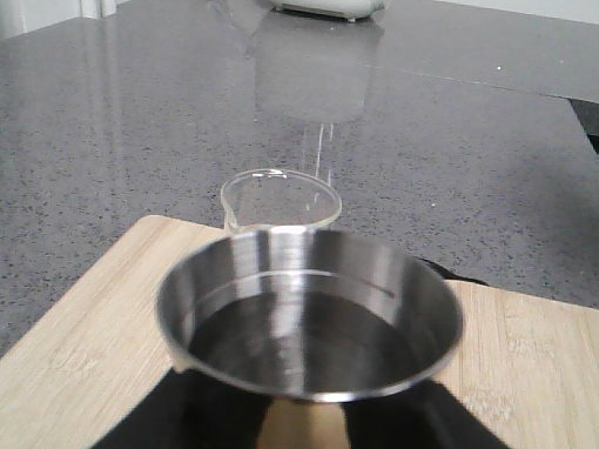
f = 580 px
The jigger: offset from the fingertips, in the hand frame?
0.3 cm right / 1.4 cm up / 0.2 cm forward.
